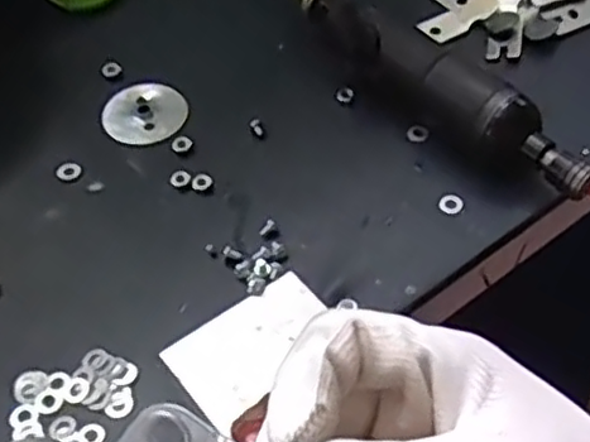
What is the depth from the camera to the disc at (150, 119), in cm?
45.1
